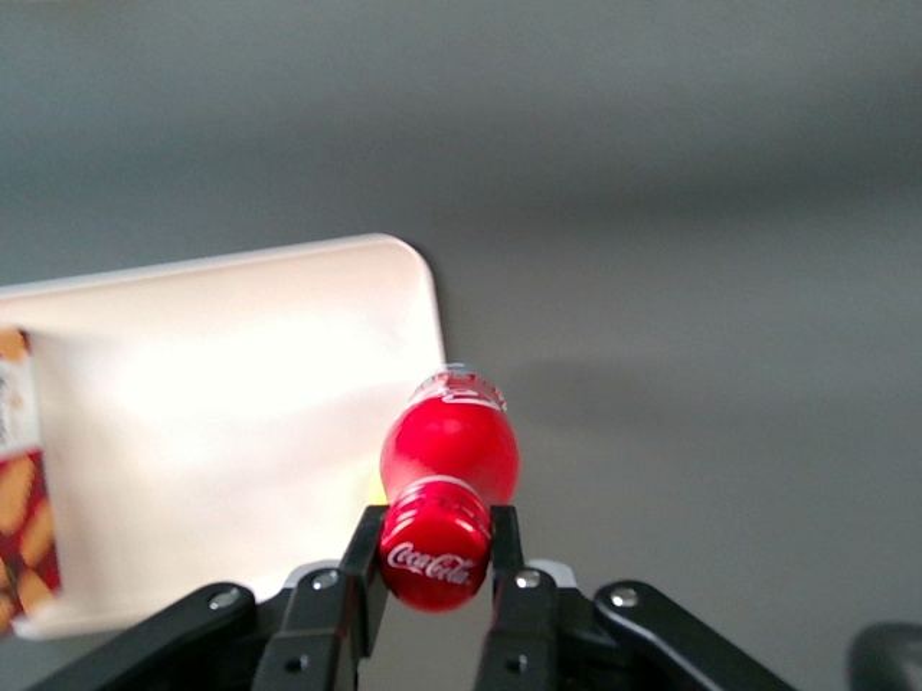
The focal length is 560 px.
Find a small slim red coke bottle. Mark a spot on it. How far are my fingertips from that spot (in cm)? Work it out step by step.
Where the fingertips would meet: at (432, 537), depth: about 15.5 cm
Small slim red coke bottle: at (450, 454), depth: about 17.4 cm
Ahead = object depth - fingertip depth = 17.4 - 15.5 = 1.9 cm
Right of the fingertips: about 0.4 cm
Down from the fingertips: about -1.9 cm
Straight-line distance = sqrt(ahead^2 + right^2 + down^2) = sqrt(1.9^2 + 0.4^2 + (-1.9)^2) = 2.7 cm
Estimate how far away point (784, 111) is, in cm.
40.4
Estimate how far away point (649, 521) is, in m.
0.43
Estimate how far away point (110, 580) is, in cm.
43.1
